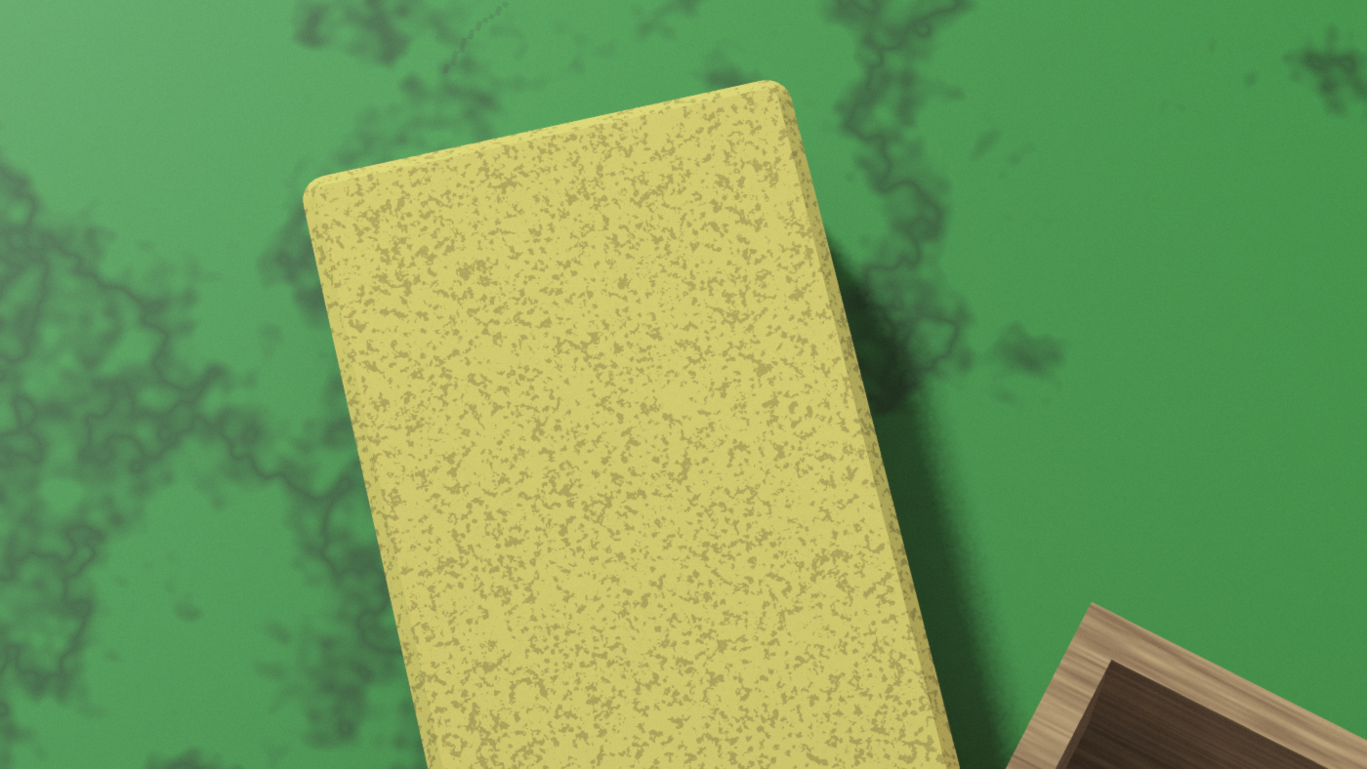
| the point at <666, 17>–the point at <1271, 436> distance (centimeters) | 11 |
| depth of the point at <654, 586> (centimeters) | 68 |
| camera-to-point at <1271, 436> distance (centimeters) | 73 |
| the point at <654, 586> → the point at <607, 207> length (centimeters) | 5 |
